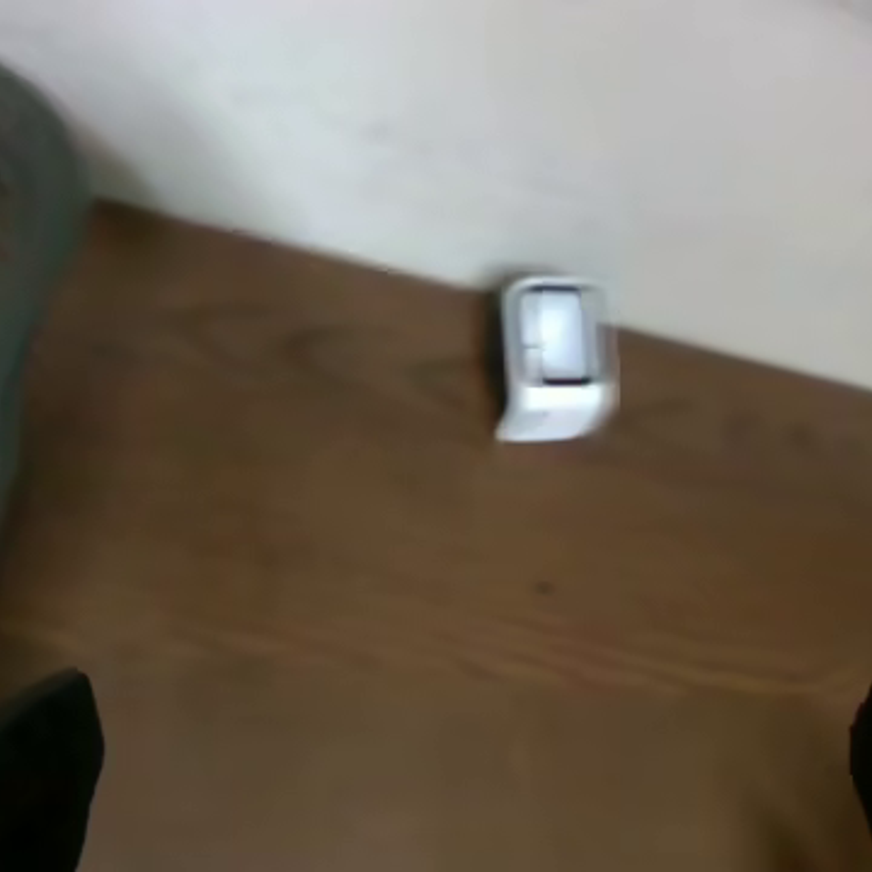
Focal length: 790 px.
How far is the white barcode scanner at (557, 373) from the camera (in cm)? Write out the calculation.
Physical span ~ 13.6 cm
Edges: (557, 277), (557, 439)
Span in pixels = 439 - 277 = 162 px
Depth = focal length * physical span / span in pixels = 790 * 13.6 / 162 = 66.3 cm
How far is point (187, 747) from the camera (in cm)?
49.7
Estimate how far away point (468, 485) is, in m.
0.653
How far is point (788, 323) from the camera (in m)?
0.780
